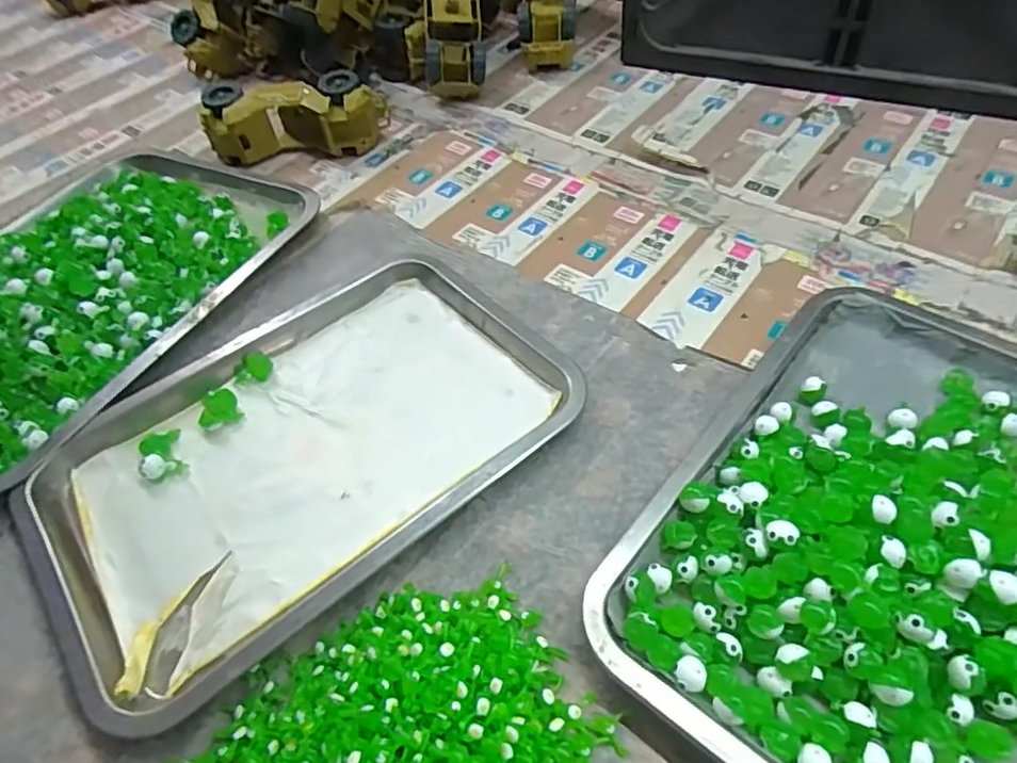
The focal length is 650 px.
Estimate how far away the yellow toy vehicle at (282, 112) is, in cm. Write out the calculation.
Endpoints: (202, 128), (388, 109)
Real size: about 18.3 cm
Size in pixels = sqrt((388 - 202)^2 + (128 - 109)^2) = 187 px
Distance = focal length * real size / size in pixels = 650 * 18.3 / 187 = 63.6 cm
